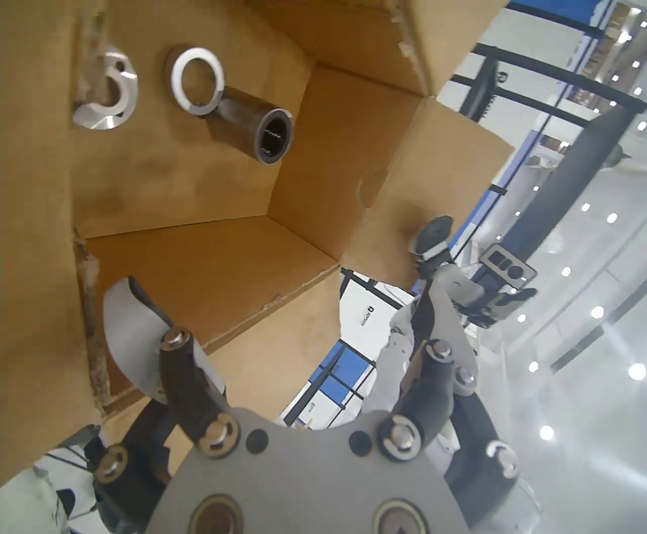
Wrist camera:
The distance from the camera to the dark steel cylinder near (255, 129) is 210 mm.
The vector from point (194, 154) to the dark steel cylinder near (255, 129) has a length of 74 mm.
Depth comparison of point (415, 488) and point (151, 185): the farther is point (151, 185).
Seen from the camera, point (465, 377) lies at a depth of 77 mm.
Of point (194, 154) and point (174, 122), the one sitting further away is point (194, 154).
